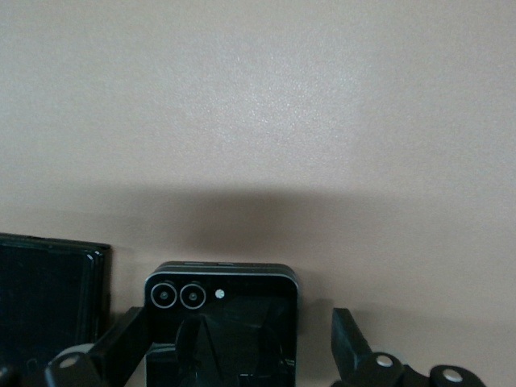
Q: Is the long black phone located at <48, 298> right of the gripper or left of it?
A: left
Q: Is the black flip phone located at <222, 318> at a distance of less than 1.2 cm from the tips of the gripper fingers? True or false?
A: false
